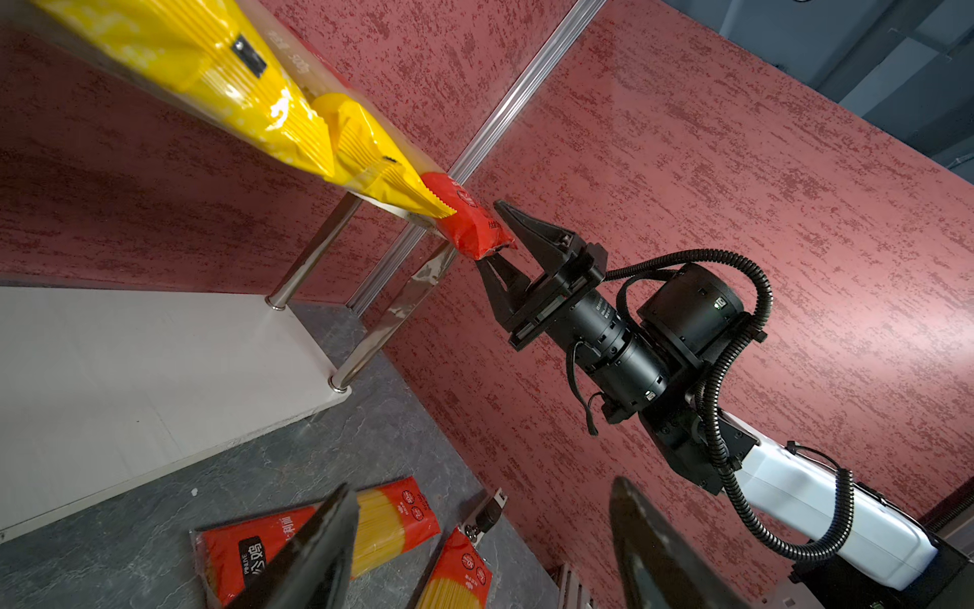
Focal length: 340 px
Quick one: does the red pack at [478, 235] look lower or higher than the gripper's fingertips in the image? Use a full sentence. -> The red pack at [478, 235] is higher in the image.
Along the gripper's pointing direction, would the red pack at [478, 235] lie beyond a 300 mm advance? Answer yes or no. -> No
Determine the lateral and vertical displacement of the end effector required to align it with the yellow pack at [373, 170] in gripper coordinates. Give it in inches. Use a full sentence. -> In the gripper frame, pointing the fingers straight at the yellow pack at [373, 170] calls for a shift of 1.9 in left and 2.7 in up.
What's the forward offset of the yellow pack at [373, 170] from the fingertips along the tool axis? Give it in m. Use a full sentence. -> Projected onto the approach axis, the distance from the fingertips to the yellow pack at [373, 170] comes to 0.108 m.
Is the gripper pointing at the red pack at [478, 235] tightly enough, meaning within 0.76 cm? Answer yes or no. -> No
